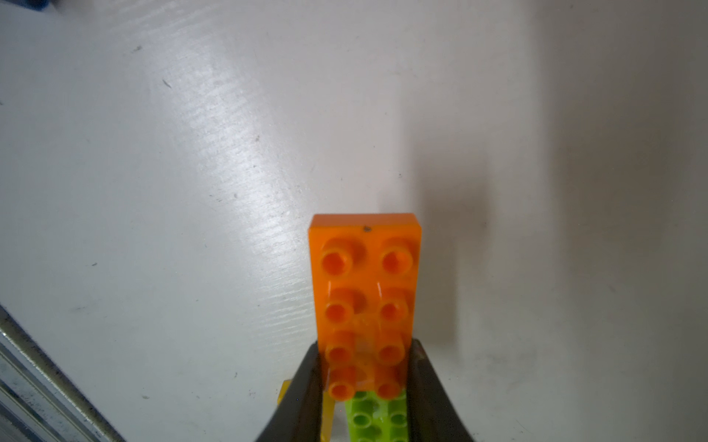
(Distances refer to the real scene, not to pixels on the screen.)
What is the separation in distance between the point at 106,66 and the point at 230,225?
91mm

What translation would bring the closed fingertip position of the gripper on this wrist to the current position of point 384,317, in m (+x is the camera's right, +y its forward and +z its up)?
(0.008, -0.015, 0.021)

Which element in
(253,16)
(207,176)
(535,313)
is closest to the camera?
(253,16)

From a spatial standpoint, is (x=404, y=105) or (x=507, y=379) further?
(x=507, y=379)

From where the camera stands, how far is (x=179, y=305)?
0.552 ft

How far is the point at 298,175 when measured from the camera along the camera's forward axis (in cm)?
13.9

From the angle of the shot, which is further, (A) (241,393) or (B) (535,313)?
(A) (241,393)

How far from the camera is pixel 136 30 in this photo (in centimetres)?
11.6

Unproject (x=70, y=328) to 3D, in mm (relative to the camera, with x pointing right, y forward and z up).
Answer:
(-202, 174, -73)

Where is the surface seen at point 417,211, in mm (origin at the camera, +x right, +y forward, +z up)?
(35, 146, 3)

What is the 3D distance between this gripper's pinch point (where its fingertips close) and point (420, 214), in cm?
8.2

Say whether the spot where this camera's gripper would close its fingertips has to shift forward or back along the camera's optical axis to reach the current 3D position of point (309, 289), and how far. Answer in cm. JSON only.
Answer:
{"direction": "forward", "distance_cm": 6.9}

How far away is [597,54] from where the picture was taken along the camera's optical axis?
0.120 meters

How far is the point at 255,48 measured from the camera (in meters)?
0.118

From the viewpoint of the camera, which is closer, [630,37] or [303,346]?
[630,37]

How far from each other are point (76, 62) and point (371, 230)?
0.544 ft

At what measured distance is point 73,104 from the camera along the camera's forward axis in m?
0.127

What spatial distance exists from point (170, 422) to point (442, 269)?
0.252 m

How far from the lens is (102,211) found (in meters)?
0.146

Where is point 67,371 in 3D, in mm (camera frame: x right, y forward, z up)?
(-220, 188, -109)

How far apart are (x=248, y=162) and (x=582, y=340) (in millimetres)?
253

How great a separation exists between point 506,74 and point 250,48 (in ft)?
0.412

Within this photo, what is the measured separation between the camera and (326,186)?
141 mm

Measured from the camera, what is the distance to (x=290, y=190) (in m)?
0.142

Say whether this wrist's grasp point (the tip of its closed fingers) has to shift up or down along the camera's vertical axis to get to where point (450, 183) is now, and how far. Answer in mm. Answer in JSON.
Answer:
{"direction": "up", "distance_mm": 69}

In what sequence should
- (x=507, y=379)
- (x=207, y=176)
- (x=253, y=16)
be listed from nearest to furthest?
(x=253, y=16) < (x=207, y=176) < (x=507, y=379)

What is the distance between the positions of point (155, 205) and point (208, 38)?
3.56 inches
